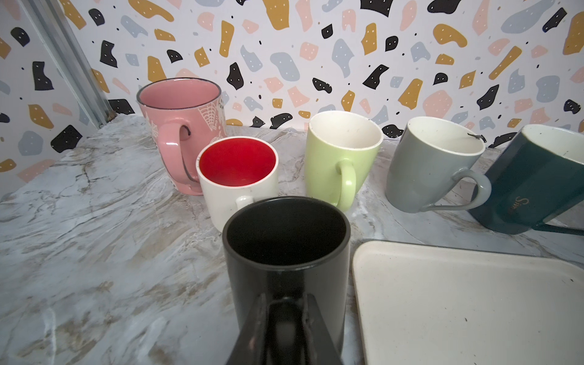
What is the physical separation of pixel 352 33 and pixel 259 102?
0.662 feet

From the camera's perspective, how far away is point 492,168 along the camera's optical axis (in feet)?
0.87

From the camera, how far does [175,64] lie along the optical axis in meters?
0.39

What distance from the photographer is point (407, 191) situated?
0.882ft

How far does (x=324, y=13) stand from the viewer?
1.130 feet

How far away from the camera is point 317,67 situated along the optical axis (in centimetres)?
39.3

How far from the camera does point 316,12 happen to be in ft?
1.13

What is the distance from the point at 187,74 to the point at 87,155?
0.21m

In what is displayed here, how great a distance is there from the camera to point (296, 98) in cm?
42.8

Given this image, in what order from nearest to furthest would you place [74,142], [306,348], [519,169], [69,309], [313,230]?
[306,348] < [313,230] < [69,309] < [519,169] < [74,142]

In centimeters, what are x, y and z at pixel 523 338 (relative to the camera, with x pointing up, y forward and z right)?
(-13.5, 18.8, 21.4)

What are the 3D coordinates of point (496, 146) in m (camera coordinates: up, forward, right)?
(0.078, 0.483, 0.471)

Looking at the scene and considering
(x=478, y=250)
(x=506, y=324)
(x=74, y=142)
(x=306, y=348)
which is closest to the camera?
(x=306, y=348)

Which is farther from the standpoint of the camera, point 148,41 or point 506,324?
point 148,41

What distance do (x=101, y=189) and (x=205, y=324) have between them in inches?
9.27

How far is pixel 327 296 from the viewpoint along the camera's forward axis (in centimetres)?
10.4

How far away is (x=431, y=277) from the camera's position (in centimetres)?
22.2

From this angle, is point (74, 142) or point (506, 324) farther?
point (74, 142)

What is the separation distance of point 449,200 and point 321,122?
0.24 meters

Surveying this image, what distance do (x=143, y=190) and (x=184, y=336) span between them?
19.5 centimetres

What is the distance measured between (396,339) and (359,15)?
0.42m

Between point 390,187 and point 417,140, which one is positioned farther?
point 390,187

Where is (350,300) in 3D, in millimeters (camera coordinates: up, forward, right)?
(-109, 200, 58)
